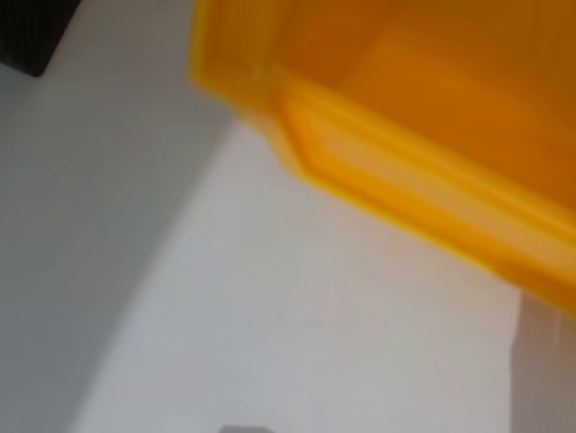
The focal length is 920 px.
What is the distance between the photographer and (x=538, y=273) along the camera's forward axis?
0.181 metres

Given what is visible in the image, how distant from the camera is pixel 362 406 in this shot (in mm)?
206

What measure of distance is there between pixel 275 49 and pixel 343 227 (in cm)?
6.8

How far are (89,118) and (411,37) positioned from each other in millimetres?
81

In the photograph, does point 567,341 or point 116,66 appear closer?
point 567,341

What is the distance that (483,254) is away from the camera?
0.183m

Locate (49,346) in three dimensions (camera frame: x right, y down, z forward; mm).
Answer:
(-55, 30, 217)

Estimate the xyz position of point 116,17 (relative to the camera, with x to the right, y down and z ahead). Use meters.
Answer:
(-0.043, -0.050, 0.234)

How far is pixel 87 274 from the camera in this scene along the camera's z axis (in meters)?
0.220

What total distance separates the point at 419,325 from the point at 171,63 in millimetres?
88

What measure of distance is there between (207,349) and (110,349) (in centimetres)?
2.2

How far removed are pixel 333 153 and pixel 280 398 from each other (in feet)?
0.207

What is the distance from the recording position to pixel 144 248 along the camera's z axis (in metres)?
0.220

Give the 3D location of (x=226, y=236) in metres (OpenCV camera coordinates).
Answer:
(-0.014, 0.005, 0.219)

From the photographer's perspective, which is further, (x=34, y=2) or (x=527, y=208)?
(x=34, y=2)

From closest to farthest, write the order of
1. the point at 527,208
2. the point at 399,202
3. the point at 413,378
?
the point at 527,208, the point at 399,202, the point at 413,378

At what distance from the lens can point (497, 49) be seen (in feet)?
0.725

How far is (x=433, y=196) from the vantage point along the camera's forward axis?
0.169 metres

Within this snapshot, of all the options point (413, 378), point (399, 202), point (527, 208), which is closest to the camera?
point (527, 208)

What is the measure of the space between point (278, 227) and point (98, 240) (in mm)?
43

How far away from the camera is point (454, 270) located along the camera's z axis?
0.694 feet

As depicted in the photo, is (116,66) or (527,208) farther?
(116,66)

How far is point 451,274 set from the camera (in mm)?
211
